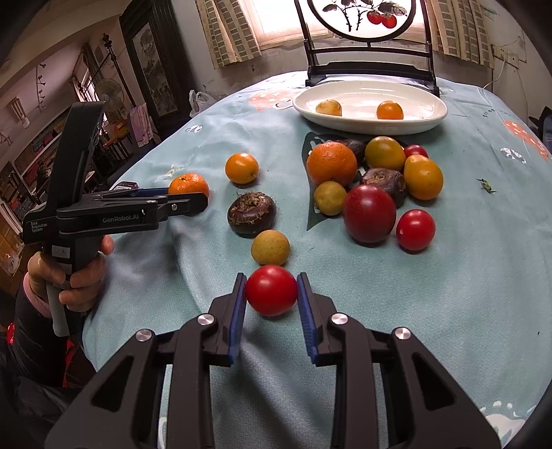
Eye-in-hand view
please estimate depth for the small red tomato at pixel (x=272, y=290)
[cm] About 10.7 cm.
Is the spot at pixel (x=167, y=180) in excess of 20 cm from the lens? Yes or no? Yes.
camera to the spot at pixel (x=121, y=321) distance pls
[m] About 0.132 m.
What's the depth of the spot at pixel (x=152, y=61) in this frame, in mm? About 1095 mm.
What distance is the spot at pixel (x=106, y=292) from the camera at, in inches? About 6.2 in.
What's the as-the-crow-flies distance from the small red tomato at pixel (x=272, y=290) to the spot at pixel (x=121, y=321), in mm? About 139 mm.
